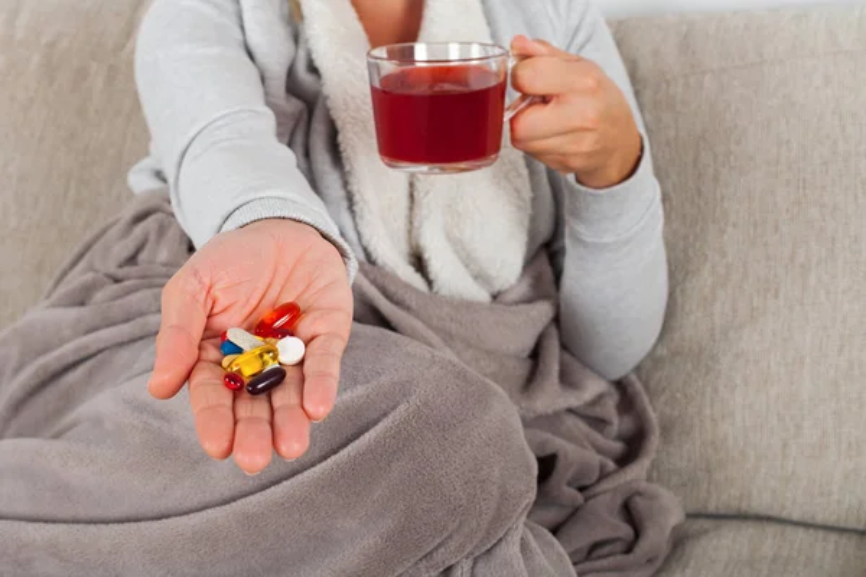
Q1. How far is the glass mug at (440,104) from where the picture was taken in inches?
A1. The camera is 31.9 inches from the glass mug at (440,104).

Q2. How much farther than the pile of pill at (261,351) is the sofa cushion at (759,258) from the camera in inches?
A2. 12.0 inches farther.

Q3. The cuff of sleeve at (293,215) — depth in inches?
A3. 32.7 inches, roughly.

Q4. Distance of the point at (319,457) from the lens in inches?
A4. That's 31.7 inches.

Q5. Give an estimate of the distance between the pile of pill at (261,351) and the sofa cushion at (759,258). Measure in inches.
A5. About 18.5 inches.

